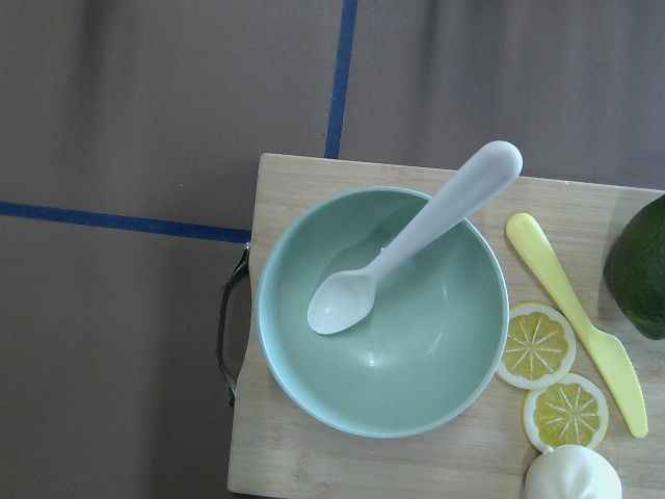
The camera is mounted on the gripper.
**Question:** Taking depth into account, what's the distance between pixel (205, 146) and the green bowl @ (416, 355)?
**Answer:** ~8.2 in

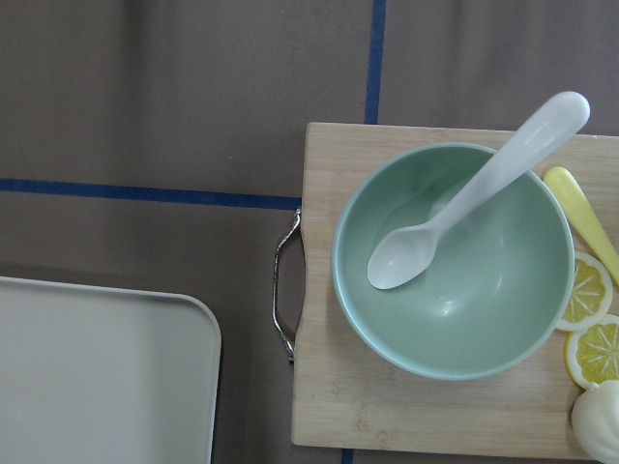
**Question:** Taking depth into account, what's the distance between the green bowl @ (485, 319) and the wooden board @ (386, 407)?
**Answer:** ~4.0 in

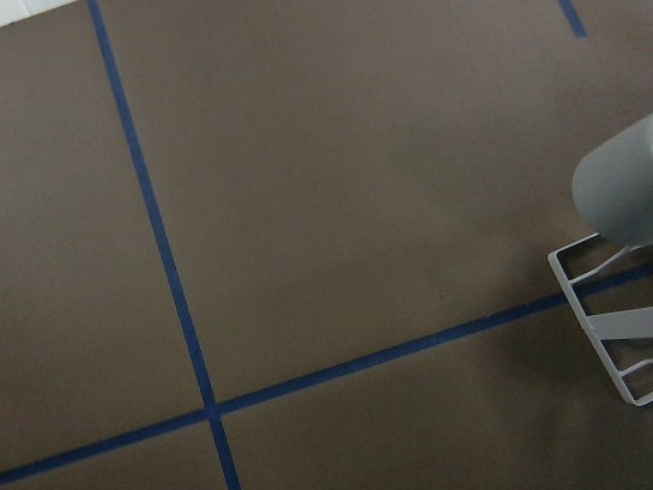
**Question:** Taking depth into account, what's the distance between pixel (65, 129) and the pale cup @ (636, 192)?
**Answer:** ~17.9 in

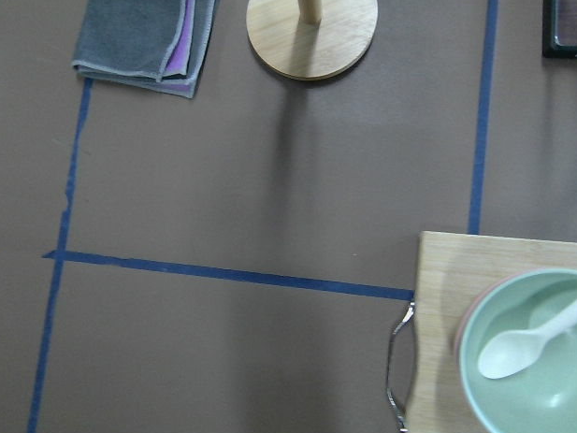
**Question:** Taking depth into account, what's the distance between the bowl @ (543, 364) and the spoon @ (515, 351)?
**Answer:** ~1.3 in

